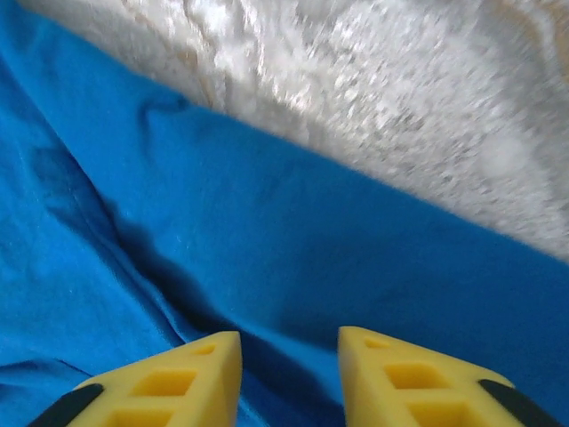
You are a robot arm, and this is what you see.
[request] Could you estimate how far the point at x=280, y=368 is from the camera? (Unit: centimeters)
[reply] ~11.9 cm
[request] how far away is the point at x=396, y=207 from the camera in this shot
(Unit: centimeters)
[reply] ~10.7 cm
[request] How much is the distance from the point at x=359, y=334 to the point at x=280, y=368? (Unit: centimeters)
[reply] ~4.6 cm
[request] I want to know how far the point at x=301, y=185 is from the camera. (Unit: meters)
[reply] ~0.114 m
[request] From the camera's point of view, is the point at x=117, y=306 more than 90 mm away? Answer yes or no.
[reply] yes
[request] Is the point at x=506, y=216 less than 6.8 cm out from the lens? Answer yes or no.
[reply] no
